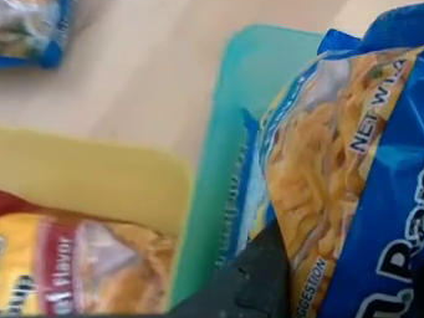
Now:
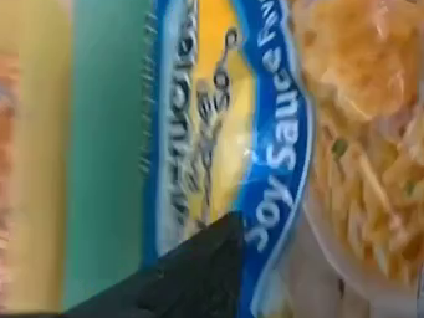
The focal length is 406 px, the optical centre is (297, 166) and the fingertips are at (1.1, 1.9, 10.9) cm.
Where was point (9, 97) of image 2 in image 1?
[145, 263]
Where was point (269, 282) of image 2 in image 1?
out of view
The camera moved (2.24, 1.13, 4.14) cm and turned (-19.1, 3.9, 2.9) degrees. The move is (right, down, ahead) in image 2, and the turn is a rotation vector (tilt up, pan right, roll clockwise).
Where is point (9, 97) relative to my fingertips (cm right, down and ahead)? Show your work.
Match in image 1: (145, 263)
Lens distortion: small
With the camera's turn undone = (145, 263) rotated by (19.1, -3.9, -2.9) degrees = (119, 135)
Shift in x = 119 - 9 = 110 px
Pixels from centre = 119 - 297 = -178 px
Depth = (focal length * move right - pixels from centre * move ahead) / shift = (406 * 2.24 - (-178) * 4.14) / 110 = (909.44 - (-736.92)) / 110 = 1646.36 / 110 = 15.0 cm
Right of the camera: about -10.8 cm
Down from the camera: about -2.6 cm
From the fingertips = (right, down, depth) - fingertips = (-10.8, -2.6, 15.0) - (1.1, 1.9, 10.9) = (-11.9, -4.5, 4.1) cm
Would the fingertips close on that exact spot? no
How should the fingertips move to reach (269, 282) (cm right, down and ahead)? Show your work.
Match in image 1: out of view, so can't triangulate
Estimated depth: about 9.9 cm
Right of the camera = (x - centre x) * depth / focal length = (269 - 297) * 9.9 / 406 = -0.7 cm
Down from the camera = (y - centre y) * depth / focal length = (282 - 166) * 9.9 / 406 = 2.8 cm
From the fingertips = (right, down, depth) - fingertips = (-0.7, 2.8, 9.9) - (1.1, 1.9, 10.9) = (-1.8, 0.9, -1.0) cm
Would the fingertips close on that exact spot? yes
